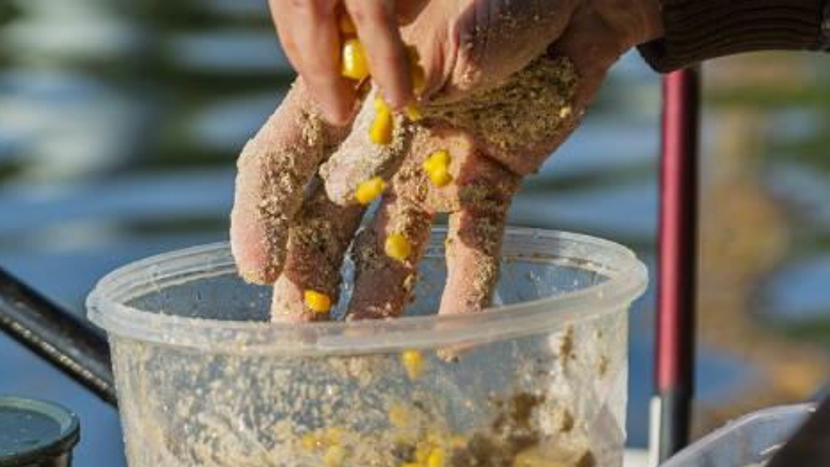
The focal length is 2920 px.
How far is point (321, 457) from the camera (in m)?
0.90
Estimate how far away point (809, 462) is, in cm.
58.4
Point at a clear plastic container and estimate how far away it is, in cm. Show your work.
Location: (371, 444)
Endpoints: (130, 460), (622, 428)
Size in the image = sqrt((622 - 130)**2 + (460 - 428)**2) = 493 px
True size ~ 15.5 cm
Depth = focal length * true size / size in the image = 2920 * 15.5 / 493 = 91.8 cm
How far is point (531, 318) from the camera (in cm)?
90.7
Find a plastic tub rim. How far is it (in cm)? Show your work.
Location: (366, 330)
Endpoints: (88, 314), (643, 287)
Size in the image = sqrt((643 - 88)**2 + (314 - 287)**2) = 556 px
True size ~ 17.5 cm
Depth = focal length * true size / size in the image = 2920 * 17.5 / 556 = 91.9 cm
